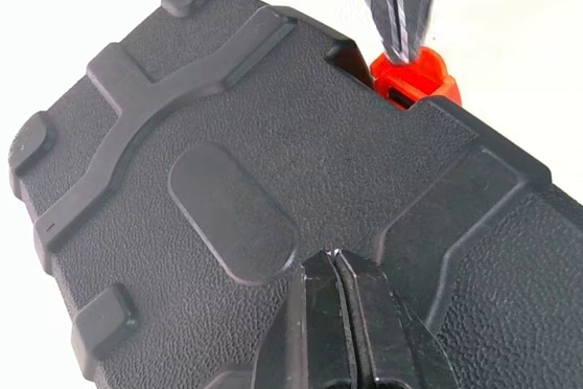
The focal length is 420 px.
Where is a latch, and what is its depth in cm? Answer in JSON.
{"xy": [414, 77], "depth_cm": 12.0}
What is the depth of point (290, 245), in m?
0.118
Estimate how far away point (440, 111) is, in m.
0.117
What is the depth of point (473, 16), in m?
0.183
